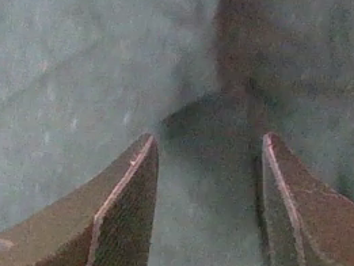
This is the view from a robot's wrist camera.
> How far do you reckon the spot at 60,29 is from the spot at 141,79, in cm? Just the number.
3.1
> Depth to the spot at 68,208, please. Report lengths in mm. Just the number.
100
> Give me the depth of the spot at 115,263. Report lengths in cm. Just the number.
10.3
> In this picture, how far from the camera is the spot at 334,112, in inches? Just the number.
6.6
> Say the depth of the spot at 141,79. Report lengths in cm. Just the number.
17.0
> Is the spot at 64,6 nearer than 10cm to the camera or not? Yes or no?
No
